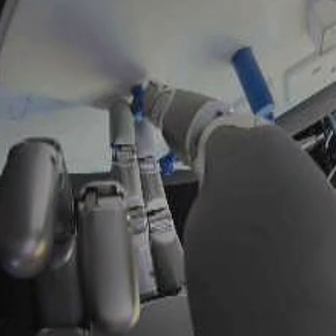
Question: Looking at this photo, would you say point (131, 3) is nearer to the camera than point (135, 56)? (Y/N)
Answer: Y.

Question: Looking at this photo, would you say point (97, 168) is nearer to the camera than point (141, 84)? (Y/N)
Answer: N.

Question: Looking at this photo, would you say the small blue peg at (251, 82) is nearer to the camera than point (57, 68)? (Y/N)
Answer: N.

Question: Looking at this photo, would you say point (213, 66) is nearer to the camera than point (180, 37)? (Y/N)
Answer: N.

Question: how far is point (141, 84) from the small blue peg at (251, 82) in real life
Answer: 0.068 metres.

